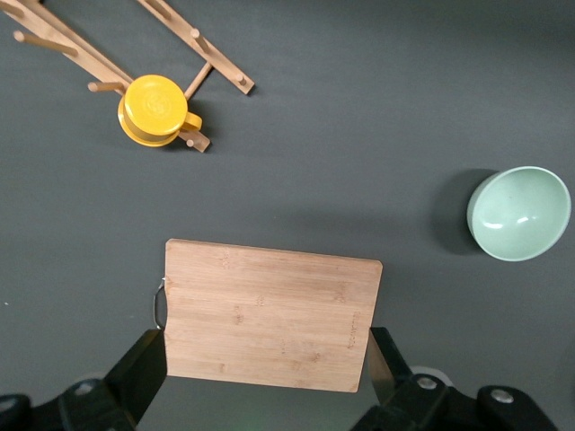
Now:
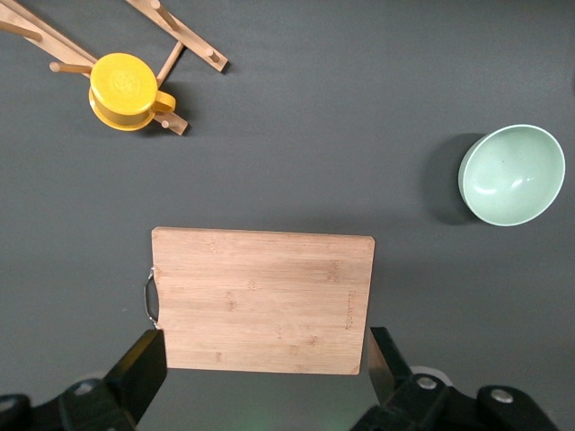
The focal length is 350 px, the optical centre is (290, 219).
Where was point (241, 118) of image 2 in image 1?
[262, 139]
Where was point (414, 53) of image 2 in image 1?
[434, 89]
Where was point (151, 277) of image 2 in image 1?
[161, 287]
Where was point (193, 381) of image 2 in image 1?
[195, 389]
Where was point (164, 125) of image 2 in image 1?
[189, 144]
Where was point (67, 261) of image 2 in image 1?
[80, 266]
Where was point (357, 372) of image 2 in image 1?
[356, 389]
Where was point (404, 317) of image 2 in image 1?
[405, 340]
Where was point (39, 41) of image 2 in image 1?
[75, 57]
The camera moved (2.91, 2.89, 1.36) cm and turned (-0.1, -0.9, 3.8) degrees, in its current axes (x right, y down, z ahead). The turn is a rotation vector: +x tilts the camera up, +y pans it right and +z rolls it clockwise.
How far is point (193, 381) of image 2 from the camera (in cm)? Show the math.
Same point in image 1: (195, 389)
Lens distortion: small
Corrected for the turn = (195, 389) rotated by (0.1, 0.9, -3.8) degrees = (212, 393)
Shift in x = 212 - 193 = 19 px
Pixels from centre = 212 - 290 = -78 px
Depth = (focal length × move right - pixels from centre × move ahead) / shift = (350 × 2.91 - (-78) × 1.36) / 19 = (1018.5 - (-106.08)) / 19 = 1124.58 / 19 = 59.2 cm
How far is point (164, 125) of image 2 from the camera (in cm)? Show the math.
Same point in image 1: (189, 144)
Lens distortion: small
Corrected for the turn = (189, 144) rotated by (0.1, 0.9, -3.8) degrees = (190, 150)
Shift in x = 190 - 164 = 26 px
Pixels from centre = 190 - 290 = -100 px
Depth = (focal length × move right - pixels from centre × move ahead) / shift = (350 × 2.91 - (-100) × 1.36) / 26 = (1018.5 - (-136)) / 26 = 1154.5 / 26 = 44.4 cm
